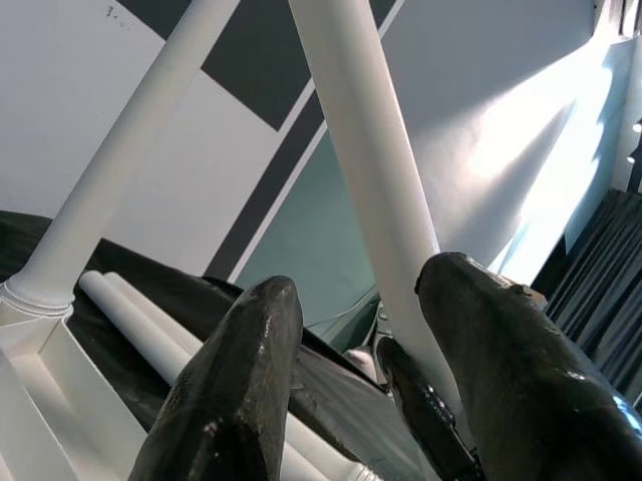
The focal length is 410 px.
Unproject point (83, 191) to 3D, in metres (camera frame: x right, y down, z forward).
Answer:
(-0.197, -0.043, 0.326)

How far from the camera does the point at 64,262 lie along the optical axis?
1.093 feet

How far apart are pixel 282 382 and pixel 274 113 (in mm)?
821

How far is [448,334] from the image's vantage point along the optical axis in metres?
0.086

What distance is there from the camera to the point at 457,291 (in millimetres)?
84

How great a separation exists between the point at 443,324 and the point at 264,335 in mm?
41

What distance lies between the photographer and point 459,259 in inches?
3.65

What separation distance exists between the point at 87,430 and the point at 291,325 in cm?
29.1

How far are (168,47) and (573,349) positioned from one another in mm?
330

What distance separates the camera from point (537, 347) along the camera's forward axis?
6.2 cm

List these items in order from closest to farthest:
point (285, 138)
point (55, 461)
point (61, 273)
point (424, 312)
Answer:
point (424, 312)
point (55, 461)
point (61, 273)
point (285, 138)

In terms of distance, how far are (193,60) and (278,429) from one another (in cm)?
30.7

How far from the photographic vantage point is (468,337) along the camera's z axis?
77 mm

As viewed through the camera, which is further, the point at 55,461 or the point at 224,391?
the point at 55,461

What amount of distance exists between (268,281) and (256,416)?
35 mm

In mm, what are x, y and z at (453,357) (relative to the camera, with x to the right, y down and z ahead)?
(26, 23, 84)

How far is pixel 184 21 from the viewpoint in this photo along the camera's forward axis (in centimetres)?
30.0

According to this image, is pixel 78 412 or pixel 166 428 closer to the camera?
pixel 166 428

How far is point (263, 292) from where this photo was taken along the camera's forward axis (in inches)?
3.27

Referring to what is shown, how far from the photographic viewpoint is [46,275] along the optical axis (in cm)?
32.9

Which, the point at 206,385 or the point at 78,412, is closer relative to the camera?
the point at 206,385

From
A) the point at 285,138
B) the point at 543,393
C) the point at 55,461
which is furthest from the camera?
the point at 285,138

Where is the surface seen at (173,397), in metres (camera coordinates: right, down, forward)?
(-0.024, 0.024, 0.064)
